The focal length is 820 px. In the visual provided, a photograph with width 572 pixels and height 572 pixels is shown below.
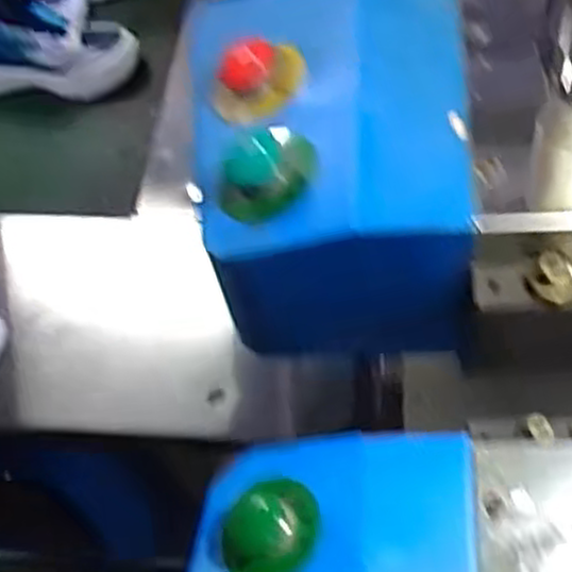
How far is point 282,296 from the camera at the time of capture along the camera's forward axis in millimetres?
464

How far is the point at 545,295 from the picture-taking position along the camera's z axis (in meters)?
0.402

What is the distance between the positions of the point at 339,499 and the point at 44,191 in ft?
1.993

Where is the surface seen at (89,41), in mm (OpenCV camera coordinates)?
(-219, -275, 973)

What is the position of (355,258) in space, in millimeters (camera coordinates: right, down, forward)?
(37, -14, 427)

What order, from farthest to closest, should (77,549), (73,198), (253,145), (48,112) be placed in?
1. (77,549)
2. (48,112)
3. (73,198)
4. (253,145)

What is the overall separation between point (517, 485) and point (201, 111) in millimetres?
277

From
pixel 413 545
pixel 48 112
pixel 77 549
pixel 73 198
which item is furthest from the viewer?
pixel 77 549

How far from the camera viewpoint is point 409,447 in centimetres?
42.9

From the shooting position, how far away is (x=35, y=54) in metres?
0.962

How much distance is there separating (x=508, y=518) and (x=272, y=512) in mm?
124

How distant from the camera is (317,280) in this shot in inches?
17.62

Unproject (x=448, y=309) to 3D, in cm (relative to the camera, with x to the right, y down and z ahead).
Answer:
(9.2, 1.4, 45.8)

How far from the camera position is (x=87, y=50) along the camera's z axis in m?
0.973

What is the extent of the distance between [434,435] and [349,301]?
0.296ft

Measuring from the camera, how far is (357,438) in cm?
44.3

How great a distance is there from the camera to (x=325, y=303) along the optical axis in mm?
468

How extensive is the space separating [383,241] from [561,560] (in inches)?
7.19

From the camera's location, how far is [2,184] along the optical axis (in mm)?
944

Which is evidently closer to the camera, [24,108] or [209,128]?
[209,128]

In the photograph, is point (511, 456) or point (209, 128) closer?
point (511, 456)

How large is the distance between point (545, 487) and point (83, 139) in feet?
2.297

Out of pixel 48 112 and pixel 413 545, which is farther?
pixel 48 112
